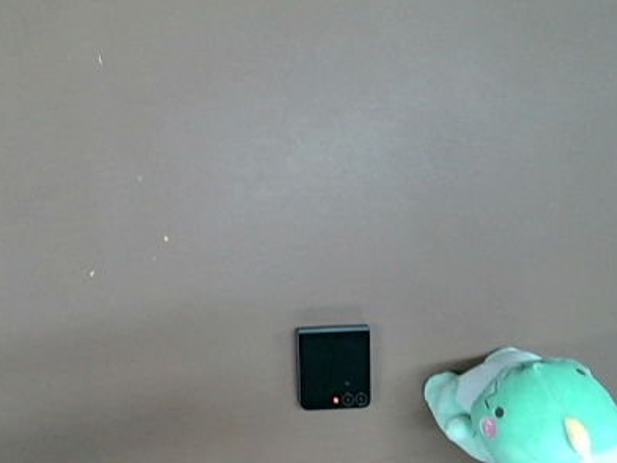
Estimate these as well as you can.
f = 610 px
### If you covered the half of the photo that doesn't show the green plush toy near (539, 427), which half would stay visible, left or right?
right

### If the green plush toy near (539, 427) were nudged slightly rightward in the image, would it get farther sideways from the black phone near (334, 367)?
yes

